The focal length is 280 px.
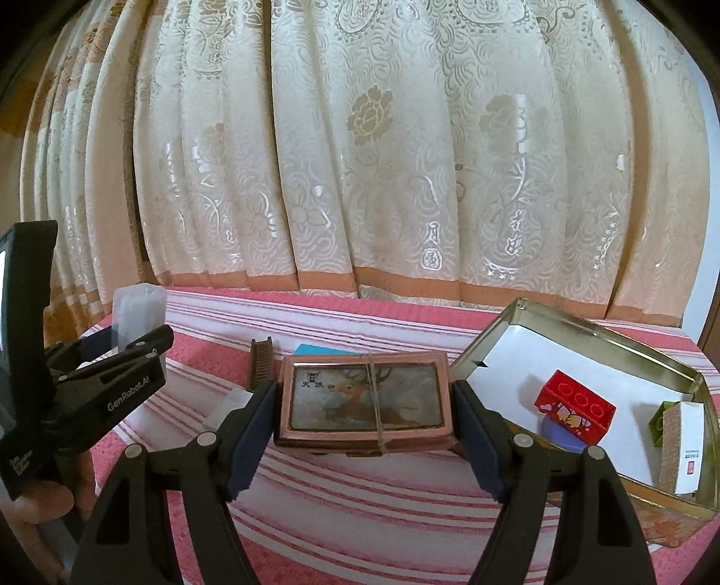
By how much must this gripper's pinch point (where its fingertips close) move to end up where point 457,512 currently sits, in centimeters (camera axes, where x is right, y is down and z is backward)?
(5.9, 9.3, -0.6)

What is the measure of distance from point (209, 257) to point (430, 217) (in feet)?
1.269

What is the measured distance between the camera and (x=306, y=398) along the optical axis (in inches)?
4.21

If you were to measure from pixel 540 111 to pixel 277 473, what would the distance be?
18.26 inches

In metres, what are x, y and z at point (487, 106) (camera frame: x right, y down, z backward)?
(0.155, -0.255, -0.251)

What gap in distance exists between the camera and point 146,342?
14.3cm

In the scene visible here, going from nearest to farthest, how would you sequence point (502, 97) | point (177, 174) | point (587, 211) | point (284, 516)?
point (284, 516), point (502, 97), point (587, 211), point (177, 174)

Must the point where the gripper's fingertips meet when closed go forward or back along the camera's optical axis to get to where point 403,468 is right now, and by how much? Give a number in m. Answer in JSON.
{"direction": "forward", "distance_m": 0.042}

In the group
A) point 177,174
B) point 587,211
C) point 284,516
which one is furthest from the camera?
point 177,174

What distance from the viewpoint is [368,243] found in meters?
0.398

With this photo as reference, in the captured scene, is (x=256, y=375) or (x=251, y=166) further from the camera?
(x=251, y=166)

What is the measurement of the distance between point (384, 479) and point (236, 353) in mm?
219

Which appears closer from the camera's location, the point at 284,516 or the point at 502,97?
the point at 284,516

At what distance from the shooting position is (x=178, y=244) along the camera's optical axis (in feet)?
1.445

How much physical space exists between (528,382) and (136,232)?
751 mm

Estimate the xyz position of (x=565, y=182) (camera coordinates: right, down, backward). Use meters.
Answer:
(0.264, -0.166, -0.261)

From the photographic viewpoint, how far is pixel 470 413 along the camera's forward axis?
0.089 meters

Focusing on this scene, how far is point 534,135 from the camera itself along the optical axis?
0.244 metres

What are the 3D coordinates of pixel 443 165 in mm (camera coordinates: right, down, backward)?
(98, -176, -294)

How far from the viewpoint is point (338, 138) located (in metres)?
0.346

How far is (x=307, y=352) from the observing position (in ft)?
0.809

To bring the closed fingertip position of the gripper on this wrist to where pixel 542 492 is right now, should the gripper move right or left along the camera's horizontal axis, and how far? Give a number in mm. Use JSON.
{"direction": "right", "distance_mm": 44}

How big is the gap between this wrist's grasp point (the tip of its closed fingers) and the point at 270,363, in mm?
161

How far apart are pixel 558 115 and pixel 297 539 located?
49.0 cm

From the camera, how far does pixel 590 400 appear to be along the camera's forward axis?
5.69 inches

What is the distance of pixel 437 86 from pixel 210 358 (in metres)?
0.421

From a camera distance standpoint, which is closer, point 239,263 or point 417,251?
point 417,251
